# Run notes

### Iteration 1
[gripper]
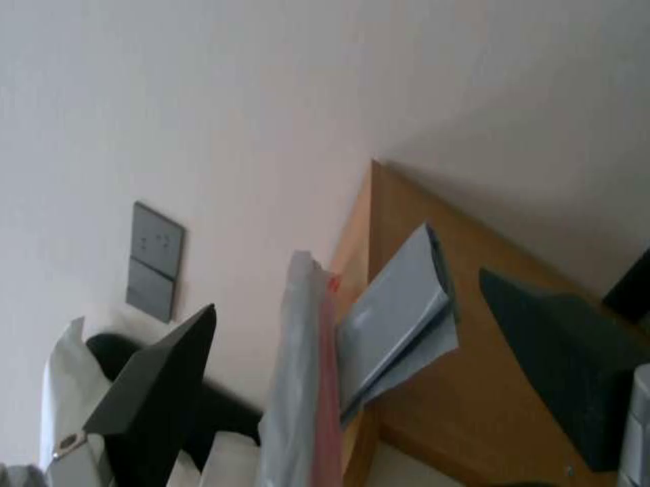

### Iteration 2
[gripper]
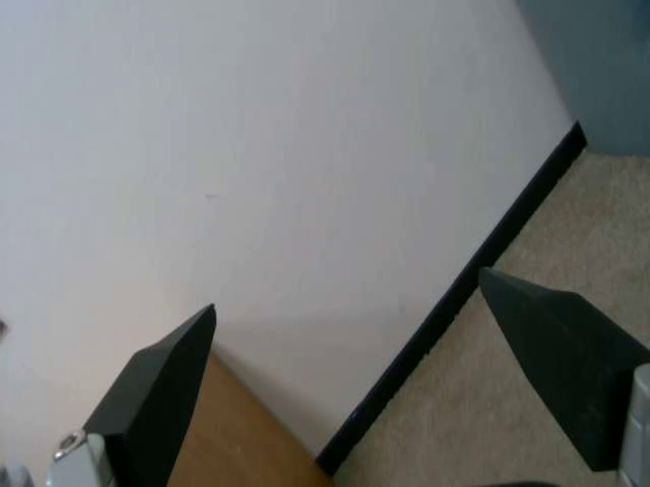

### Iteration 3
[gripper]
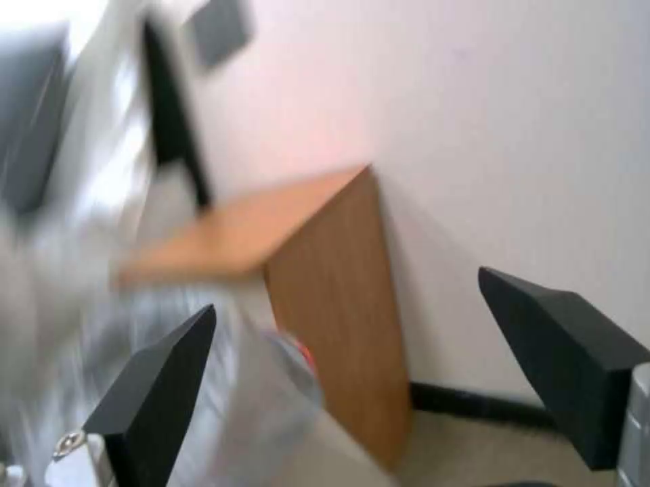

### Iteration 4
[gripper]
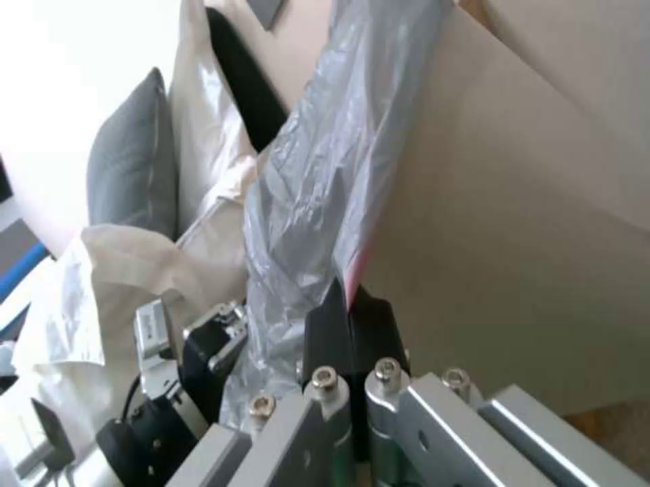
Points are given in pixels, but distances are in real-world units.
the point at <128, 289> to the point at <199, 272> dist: 16.9 cm
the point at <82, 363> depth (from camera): 47.5 cm
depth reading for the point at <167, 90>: 77.1 cm
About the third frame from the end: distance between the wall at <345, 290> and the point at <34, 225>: 58.6 cm
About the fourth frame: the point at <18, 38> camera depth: 120.1 cm
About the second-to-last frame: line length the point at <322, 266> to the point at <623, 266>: 43.1 cm
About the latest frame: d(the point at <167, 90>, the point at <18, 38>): 91.7 cm
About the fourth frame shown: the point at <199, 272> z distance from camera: 62.3 cm
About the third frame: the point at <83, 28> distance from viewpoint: 70.0 cm
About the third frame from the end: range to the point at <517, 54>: 67.6 cm
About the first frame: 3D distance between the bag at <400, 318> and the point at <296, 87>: 32.1 cm
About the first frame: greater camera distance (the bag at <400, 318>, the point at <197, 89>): The point at <197, 89>
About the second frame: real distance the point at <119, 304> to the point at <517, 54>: 88.6 cm
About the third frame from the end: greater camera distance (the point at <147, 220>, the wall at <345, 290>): The wall at <345, 290>
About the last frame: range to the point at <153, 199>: 71.1 cm
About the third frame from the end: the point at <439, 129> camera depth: 67.8 cm
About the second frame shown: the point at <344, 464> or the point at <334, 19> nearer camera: The point at <334, 19>
